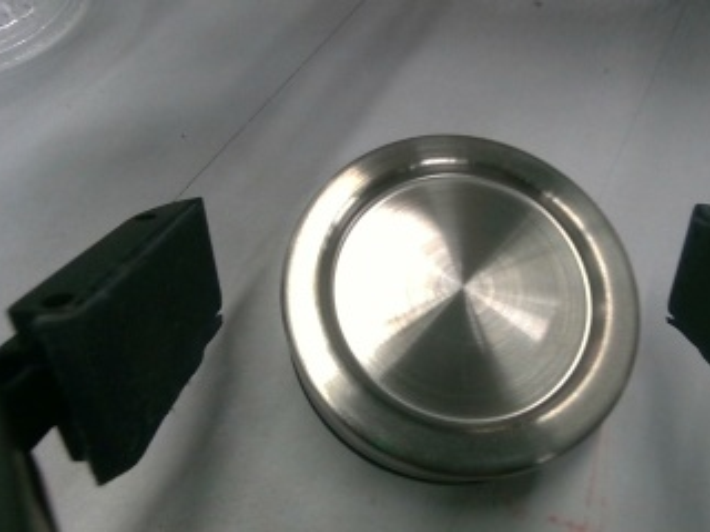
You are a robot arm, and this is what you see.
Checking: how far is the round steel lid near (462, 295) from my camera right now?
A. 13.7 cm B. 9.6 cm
B.
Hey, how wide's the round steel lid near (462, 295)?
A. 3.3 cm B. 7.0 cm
B.
